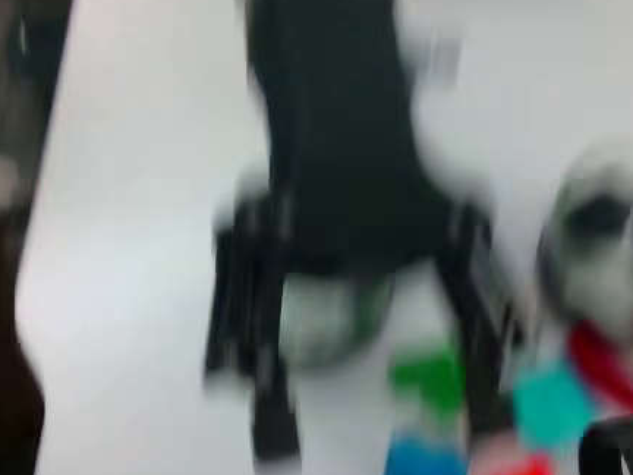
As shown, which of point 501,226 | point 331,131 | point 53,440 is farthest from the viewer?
point 501,226

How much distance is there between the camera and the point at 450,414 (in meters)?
0.371

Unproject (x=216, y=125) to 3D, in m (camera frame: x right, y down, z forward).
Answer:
(-0.052, -0.059, 0.465)

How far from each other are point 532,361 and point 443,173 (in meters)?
0.110

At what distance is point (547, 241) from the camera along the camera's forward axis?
1.307 ft

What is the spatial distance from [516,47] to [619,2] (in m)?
0.070

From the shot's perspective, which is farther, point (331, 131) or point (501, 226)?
point (501, 226)

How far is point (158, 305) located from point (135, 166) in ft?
0.268

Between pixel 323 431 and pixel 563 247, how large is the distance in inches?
5.14

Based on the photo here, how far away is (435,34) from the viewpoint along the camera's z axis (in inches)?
19.65

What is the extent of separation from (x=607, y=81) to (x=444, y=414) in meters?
0.218

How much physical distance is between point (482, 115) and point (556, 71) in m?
0.051

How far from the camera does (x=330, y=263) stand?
0.238m

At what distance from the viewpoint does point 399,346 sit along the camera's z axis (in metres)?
0.398

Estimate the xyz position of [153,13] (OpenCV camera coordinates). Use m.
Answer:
(-0.092, -0.126, 0.505)

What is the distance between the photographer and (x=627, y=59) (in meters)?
0.490

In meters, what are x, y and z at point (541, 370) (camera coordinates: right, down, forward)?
(0.097, 0.057, 0.384)

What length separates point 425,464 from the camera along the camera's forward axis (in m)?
0.340

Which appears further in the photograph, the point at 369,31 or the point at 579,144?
the point at 579,144

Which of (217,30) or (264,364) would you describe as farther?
(217,30)

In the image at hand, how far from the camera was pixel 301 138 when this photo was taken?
0.789 feet

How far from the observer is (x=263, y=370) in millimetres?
250

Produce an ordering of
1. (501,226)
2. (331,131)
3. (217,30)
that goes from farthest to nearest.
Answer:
(217,30) > (501,226) > (331,131)
